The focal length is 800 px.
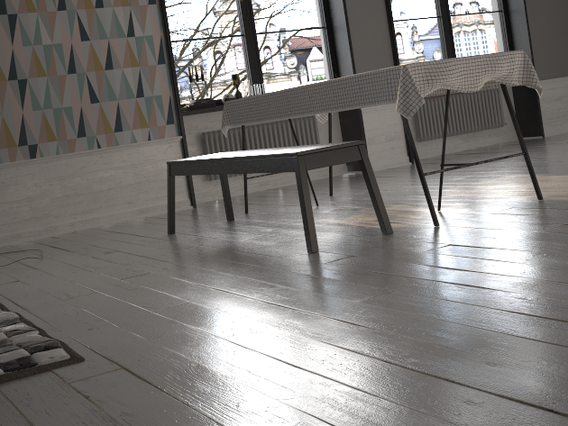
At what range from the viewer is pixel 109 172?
241 inches

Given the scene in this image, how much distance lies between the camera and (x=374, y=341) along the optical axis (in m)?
2.16

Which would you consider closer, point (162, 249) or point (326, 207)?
point (162, 249)

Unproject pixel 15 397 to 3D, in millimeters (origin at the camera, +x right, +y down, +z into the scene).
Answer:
(-706, 485, 2103)

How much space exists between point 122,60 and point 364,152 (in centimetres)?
300

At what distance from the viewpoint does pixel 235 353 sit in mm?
2234

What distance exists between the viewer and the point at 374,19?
24.3 ft

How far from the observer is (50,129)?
5878 millimetres

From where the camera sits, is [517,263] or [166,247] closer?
[517,263]

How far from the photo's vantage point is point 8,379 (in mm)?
2257

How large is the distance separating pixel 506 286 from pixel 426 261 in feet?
1.86

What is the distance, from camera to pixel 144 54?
20.5ft

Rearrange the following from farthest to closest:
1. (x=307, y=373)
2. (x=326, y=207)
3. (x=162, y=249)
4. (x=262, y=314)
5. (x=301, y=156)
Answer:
(x=326, y=207) > (x=162, y=249) > (x=301, y=156) > (x=262, y=314) > (x=307, y=373)

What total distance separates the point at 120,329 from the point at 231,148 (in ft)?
14.2

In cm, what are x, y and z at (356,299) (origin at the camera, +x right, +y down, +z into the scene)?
(23, 28, 266)

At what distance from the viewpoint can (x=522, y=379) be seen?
1.75 meters

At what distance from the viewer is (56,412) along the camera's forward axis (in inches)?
76.4

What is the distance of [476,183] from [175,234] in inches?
79.2

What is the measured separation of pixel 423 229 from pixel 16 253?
2.76m

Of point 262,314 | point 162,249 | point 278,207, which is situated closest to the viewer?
point 262,314

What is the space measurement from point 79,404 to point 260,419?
1.69 feet

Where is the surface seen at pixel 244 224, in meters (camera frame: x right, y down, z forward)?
(-0.24, 0.07, 4.95)

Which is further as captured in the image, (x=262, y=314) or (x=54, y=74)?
(x=54, y=74)
